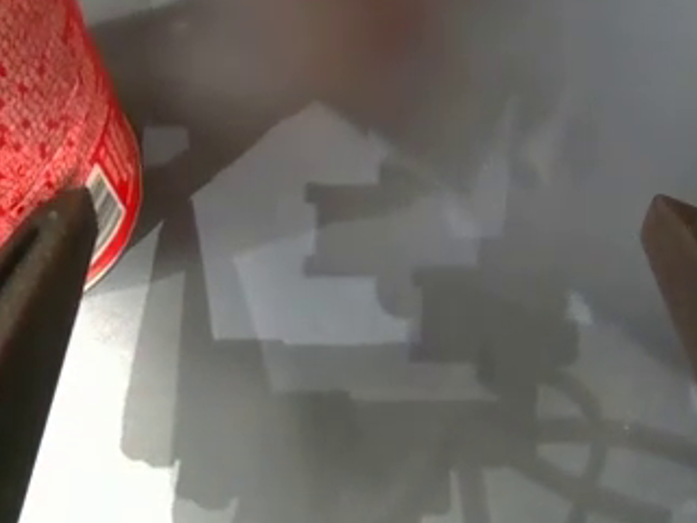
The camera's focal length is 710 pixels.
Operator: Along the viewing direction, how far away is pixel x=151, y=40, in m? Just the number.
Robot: 0.192
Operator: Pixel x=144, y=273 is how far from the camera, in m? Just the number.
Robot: 0.185
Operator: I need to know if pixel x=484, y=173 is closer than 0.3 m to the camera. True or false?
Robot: True
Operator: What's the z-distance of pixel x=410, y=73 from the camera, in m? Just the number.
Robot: 0.197
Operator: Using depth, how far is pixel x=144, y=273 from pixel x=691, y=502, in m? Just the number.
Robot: 0.154
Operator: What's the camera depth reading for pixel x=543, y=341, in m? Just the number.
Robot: 0.189
